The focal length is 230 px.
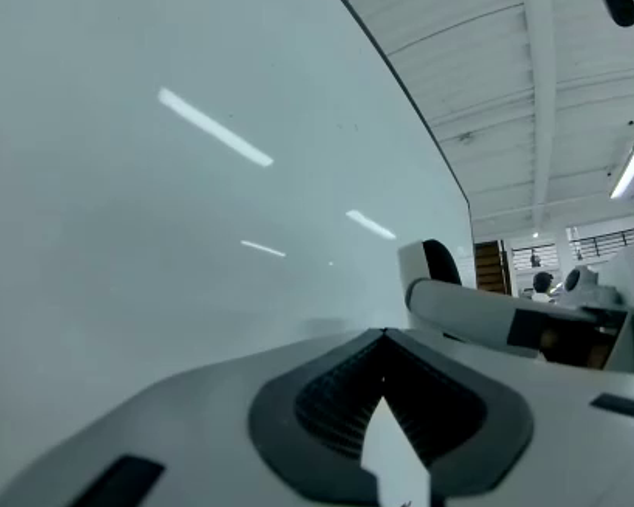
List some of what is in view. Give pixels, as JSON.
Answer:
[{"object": "whiteboard", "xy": [120, 135]}]

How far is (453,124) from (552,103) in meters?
0.83

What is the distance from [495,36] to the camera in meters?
0.74

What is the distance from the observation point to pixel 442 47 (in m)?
0.95

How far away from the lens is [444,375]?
65 millimetres

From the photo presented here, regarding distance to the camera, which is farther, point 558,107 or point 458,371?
point 558,107

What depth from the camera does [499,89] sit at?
1.04 metres

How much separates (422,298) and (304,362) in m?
0.08

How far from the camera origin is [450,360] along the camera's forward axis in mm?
71

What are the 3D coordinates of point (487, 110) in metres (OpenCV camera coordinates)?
(1.251, -1.088, 1.250)

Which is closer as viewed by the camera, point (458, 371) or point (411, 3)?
point (458, 371)

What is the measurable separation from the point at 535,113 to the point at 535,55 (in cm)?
53.0

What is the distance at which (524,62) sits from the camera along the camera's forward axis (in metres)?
0.79

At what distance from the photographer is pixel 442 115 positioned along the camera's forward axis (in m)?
1.44

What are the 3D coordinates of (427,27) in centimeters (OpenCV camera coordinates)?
(54.9, -130.8, 86.8)

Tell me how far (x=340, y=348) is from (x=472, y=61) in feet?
5.83

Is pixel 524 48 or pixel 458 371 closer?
pixel 458 371

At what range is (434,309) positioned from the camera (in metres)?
0.12
